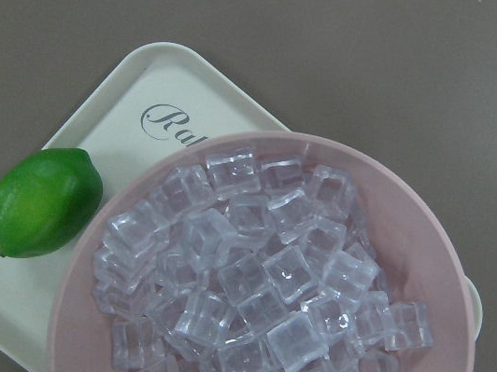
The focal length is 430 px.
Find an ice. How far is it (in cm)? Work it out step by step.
Position in the image: (289, 270)
Endpoints: (278, 254), (303, 294)
Size in the image = sqrt((303 - 278)^2 + (294 - 254)^2) = 47 px
Actual size ≈ 2.5 cm
Depth = focal length * actual size / size in the image = 430 * 2.5 / 47 = 22.9 cm
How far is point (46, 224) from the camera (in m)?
0.238
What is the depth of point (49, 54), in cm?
29.0
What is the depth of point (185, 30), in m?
0.302
